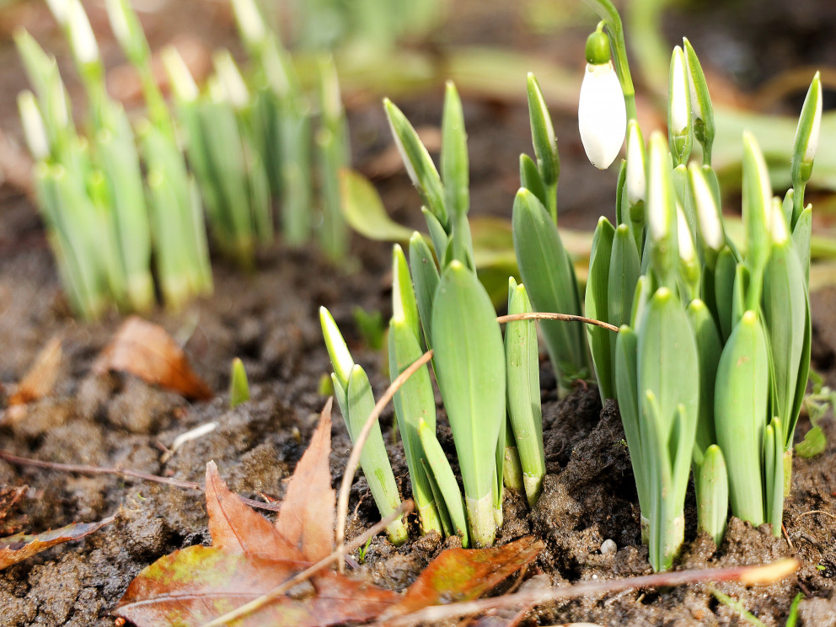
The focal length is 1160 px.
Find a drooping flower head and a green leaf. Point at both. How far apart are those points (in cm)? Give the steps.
Drooping flower head: pixel (601, 104), depth ≈ 19.9 cm
Green leaf: pixel (471, 388), depth ≈ 20.1 cm
Offset in the image plane ≈ 5.4 cm
Depth offset = 20.1 − 19.9 = 0.2 cm
Straight-line distance = √(offset in the image plane² + depth offset²) = √(5.4² + 0.2²) = 5.4 cm
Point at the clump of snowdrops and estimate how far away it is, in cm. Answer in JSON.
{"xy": [636, 313], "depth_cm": 19.6}
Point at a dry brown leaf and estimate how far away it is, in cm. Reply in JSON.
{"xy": [238, 585], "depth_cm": 20.7}
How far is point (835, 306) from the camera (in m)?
0.311
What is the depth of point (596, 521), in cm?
22.7
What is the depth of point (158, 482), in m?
0.255
